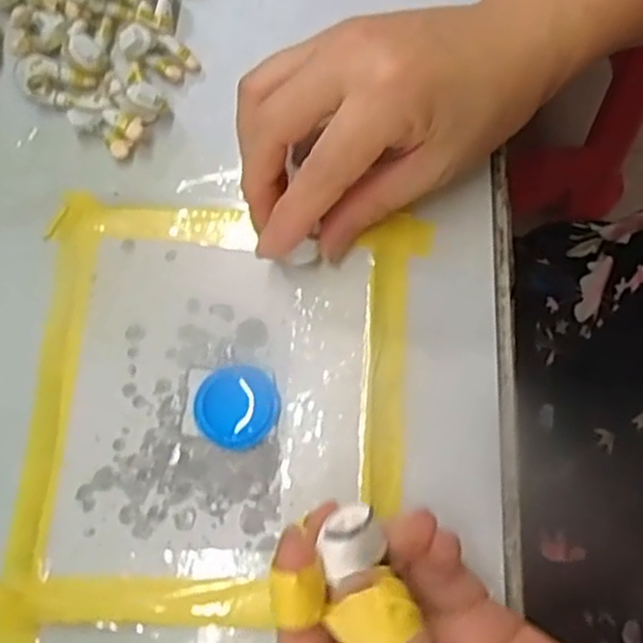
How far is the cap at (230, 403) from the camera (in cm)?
27.1
